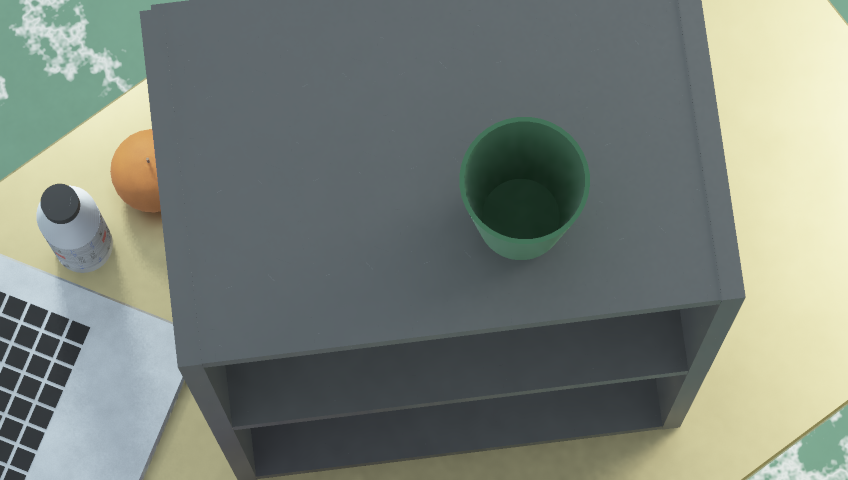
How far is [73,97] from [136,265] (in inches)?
40.48

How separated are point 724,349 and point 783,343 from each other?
0.049m

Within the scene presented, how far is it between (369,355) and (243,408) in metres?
0.100

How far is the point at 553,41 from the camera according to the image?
6.417 feet

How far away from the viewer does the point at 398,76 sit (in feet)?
6.403

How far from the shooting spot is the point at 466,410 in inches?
96.74

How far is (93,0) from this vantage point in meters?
3.522

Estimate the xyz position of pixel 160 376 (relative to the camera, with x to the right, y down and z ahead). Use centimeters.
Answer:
(-21.8, 11.3, 246.9)

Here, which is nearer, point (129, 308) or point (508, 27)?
point (508, 27)

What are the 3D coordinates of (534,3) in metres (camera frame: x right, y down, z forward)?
(0.073, -0.155, 1.961)

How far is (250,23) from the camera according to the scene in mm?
1960

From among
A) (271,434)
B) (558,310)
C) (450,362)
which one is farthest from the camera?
(271,434)

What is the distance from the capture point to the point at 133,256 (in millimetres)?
2503

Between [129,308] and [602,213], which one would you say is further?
[129,308]

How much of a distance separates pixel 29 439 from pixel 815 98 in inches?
28.25

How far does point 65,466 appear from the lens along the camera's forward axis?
96.61 inches

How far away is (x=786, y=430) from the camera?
2.467 m
